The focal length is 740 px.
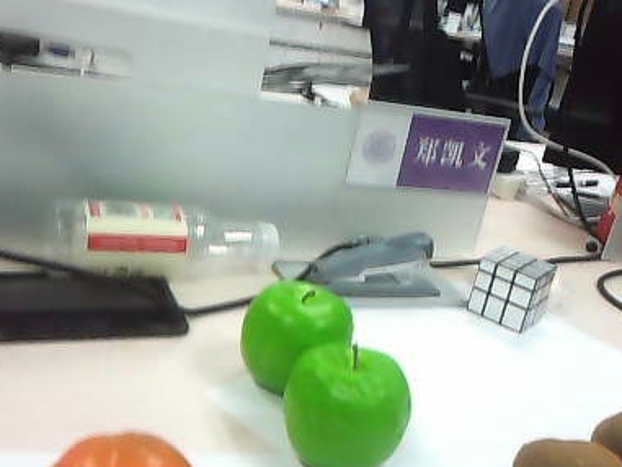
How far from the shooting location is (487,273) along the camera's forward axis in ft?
2.318

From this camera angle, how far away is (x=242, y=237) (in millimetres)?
694

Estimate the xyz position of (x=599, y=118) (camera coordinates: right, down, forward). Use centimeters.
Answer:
(43.0, -17.1, 109.3)

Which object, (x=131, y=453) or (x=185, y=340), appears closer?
(x=131, y=453)

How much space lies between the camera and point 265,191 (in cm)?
72.6

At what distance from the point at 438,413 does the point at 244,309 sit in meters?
0.193

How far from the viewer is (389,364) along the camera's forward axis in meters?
0.461

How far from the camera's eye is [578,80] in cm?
108.7

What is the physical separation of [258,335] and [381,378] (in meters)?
0.101

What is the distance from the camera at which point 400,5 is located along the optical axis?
2349 millimetres

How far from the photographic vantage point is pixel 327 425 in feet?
1.412

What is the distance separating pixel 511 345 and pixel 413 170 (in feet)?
0.686

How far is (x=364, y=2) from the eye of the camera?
235.8 centimetres

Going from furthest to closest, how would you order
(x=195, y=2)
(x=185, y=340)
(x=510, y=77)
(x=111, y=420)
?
1. (x=510, y=77)
2. (x=195, y=2)
3. (x=185, y=340)
4. (x=111, y=420)

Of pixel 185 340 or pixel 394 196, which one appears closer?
pixel 185 340

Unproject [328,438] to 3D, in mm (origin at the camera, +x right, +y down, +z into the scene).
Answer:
(11, 119, 432)

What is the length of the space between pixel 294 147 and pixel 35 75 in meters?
0.239
